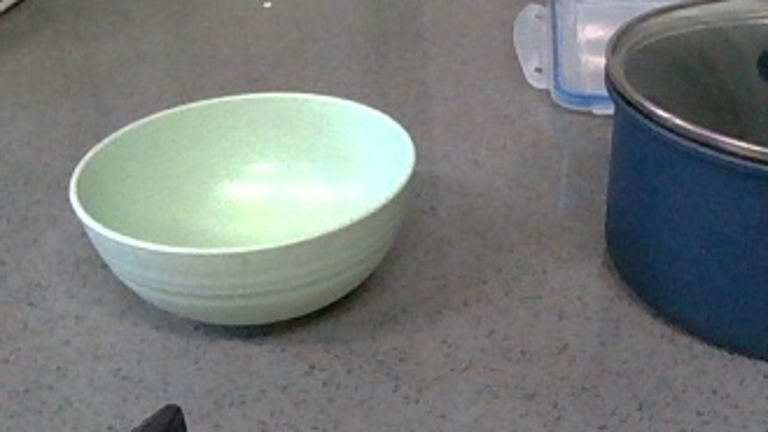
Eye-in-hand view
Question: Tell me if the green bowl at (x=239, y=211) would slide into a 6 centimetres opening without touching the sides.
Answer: no

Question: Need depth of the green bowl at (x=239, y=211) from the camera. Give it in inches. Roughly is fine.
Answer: 16 inches

